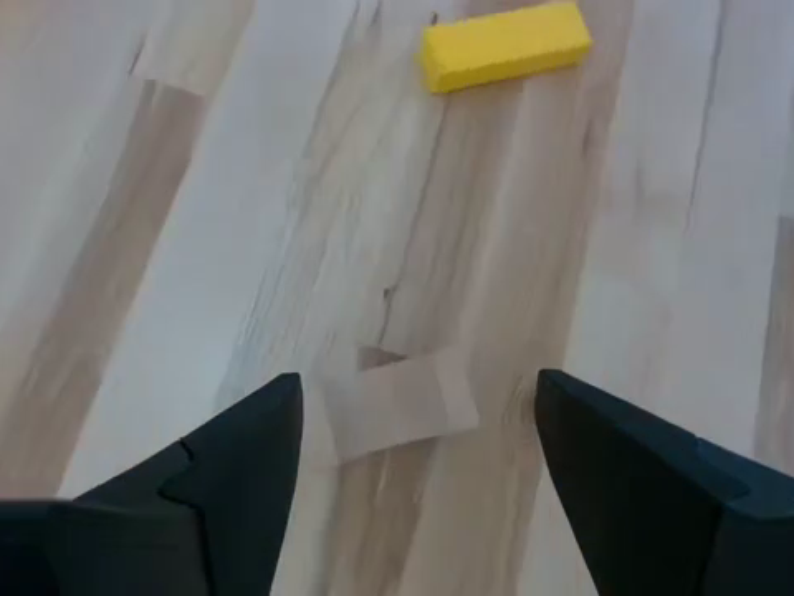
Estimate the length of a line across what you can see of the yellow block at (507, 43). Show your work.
Real size ≈ 7.7 cm
Opposite edges: (423, 62), (586, 27)
Size in pixels = √((586 − 423)² + (62 − 27)²) = 167 px
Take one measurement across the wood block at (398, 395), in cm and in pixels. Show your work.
Real size ≈ 3.1 cm
Opposite edges: (390, 364), (410, 441)
Size in pixels = √((410 − 390)² + (441 − 364)²) = 80 px
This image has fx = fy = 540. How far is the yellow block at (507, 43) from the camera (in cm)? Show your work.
Depth = focal length × real size / size in pixels = 540 × 7.7 / 167 = 24.9 cm
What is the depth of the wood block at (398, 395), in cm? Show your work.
Depth = focal length × real size / size in pixels = 540 × 3.1 / 80 = 20.9 cm
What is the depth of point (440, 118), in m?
0.243
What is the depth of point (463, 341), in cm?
22.2
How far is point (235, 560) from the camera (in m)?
0.070
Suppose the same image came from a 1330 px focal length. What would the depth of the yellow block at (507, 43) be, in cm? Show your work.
Depth = focal length × real size / size in pixels = 1330 × 7.7 / 167 = 61.3 cm
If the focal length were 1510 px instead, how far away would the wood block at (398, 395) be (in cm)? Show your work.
Depth = focal length × real size / size in pixels = 1510 × 3.1 / 80 = 58.5 cm
